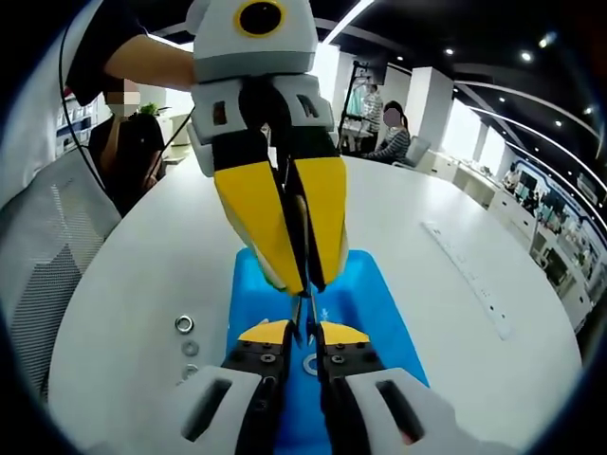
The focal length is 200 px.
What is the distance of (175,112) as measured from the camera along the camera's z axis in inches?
113.47

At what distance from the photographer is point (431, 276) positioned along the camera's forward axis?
0.25 meters

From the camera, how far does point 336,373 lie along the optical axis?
61mm

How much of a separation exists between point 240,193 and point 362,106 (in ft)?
6.46

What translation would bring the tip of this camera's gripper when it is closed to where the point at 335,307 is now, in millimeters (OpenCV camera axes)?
(26, 13, 63)

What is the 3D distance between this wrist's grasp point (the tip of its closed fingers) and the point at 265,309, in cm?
6.7

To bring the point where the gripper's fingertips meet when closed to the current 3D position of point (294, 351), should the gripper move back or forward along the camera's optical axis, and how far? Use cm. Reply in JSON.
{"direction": "forward", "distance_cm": 2.1}

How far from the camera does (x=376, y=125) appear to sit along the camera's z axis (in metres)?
1.97

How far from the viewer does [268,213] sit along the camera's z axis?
0.07m

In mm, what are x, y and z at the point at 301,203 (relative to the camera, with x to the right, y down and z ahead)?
(-1, -10, 71)

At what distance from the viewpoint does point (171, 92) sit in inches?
106.53

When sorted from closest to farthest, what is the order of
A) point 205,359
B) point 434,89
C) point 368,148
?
point 205,359 < point 368,148 < point 434,89

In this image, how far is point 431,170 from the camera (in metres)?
3.02

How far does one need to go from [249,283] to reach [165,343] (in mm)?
102

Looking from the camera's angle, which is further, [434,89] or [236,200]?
[434,89]

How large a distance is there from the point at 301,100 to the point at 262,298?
0.17 metres

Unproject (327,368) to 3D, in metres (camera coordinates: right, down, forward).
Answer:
(0.009, 0.052, 0.064)

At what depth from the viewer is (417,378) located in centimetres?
9.0

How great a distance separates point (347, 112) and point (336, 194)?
1.96m

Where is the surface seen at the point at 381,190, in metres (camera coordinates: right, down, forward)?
(0.199, -0.111, 0.488)

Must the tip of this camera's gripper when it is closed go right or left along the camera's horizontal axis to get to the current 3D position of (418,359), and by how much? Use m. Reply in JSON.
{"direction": "right", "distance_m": 0.072}

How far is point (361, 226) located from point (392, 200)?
0.579ft

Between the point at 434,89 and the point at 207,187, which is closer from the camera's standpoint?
the point at 207,187

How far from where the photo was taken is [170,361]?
0.11m

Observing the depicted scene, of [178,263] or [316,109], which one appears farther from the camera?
[178,263]

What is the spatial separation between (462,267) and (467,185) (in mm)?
3016

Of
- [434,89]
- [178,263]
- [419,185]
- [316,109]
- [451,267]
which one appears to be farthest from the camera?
[434,89]
